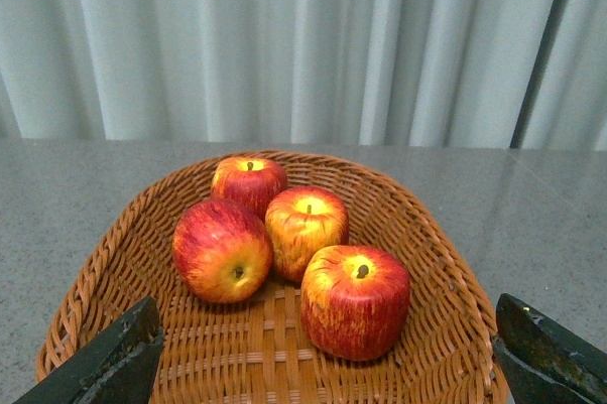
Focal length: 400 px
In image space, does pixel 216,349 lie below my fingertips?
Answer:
yes
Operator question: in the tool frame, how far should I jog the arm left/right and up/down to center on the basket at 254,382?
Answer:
left by 2.7 centimetres and down by 14.3 centimetres
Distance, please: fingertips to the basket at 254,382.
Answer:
16.8 centimetres
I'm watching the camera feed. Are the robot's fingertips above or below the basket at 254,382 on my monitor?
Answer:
above
